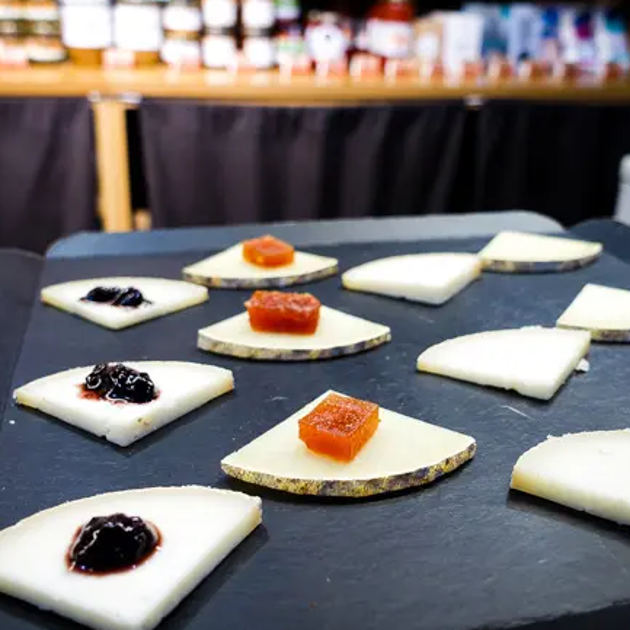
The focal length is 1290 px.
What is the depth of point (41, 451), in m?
1.010
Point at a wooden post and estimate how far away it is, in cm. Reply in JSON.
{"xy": [112, 165], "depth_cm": 178.0}
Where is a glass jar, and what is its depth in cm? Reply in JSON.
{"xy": [138, 28], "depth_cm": 183.4}
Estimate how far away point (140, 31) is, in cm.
183.6
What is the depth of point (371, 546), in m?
0.947
